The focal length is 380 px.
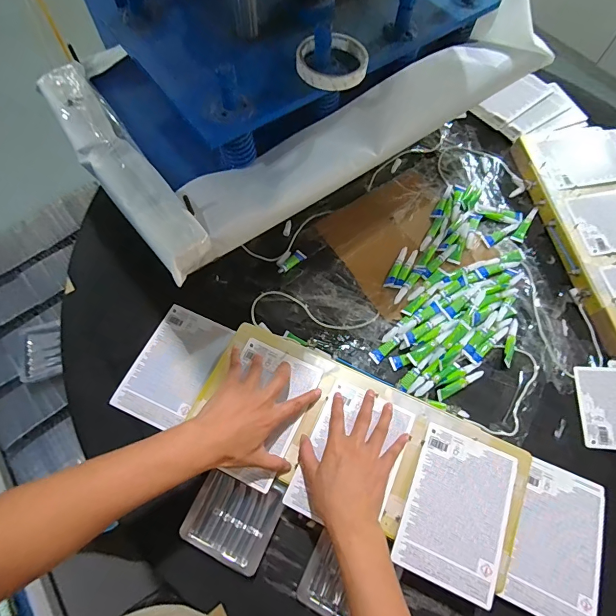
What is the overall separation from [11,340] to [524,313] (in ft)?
2.906

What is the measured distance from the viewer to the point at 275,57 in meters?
0.491

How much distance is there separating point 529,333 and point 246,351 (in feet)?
1.425

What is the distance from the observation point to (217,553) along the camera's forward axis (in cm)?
46.3

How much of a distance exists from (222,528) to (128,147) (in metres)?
0.494

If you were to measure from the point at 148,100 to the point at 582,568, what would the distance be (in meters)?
0.841

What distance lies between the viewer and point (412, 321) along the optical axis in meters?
0.581

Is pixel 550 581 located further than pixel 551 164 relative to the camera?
No

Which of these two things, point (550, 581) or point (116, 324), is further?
point (116, 324)

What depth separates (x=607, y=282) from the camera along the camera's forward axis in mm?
600

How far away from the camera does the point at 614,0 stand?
180.8 cm

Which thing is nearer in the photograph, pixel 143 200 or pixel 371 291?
pixel 143 200

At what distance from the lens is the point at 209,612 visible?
18.11 inches

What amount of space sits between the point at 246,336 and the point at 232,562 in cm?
27.8

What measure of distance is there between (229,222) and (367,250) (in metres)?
0.258

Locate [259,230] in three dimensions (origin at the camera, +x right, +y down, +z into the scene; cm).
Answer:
(-6.4, -10.3, 50.9)

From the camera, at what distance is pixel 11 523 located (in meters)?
0.290

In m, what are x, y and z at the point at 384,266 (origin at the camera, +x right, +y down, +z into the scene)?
(0.125, -0.069, 0.631)

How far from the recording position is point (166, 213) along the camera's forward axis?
47.6cm

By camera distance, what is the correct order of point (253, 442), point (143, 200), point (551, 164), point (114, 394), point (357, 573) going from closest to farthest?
point (357, 573)
point (253, 442)
point (143, 200)
point (114, 394)
point (551, 164)

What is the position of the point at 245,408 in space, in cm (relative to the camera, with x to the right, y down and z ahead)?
(-7.1, 11.4, 43.8)

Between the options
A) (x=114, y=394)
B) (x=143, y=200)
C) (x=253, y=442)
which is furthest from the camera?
(x=114, y=394)

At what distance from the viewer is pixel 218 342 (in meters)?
0.583
